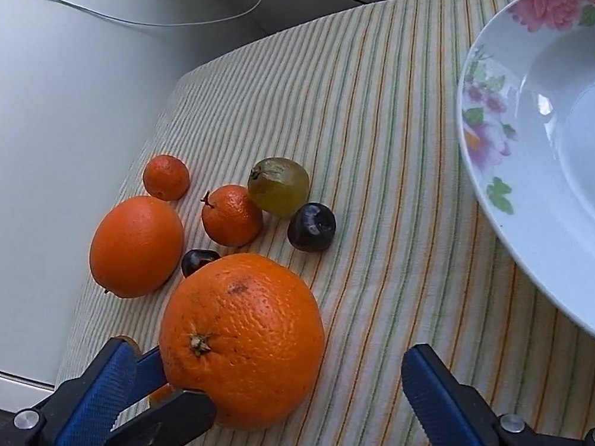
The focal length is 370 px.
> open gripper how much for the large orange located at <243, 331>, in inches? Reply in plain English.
The true width of the large orange located at <243, 331> is 3 inches.
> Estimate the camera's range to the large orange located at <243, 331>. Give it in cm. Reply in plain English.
The large orange located at <243, 331> lies at roughly 14 centimetres from the camera.
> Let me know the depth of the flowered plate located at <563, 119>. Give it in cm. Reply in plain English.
Looking through the camera, the flowered plate located at <563, 119> is about 12 centimetres away.
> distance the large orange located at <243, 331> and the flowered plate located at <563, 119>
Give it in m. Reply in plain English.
Between the large orange located at <243, 331> and the flowered plate located at <563, 119>, the distance is 0.17 metres.
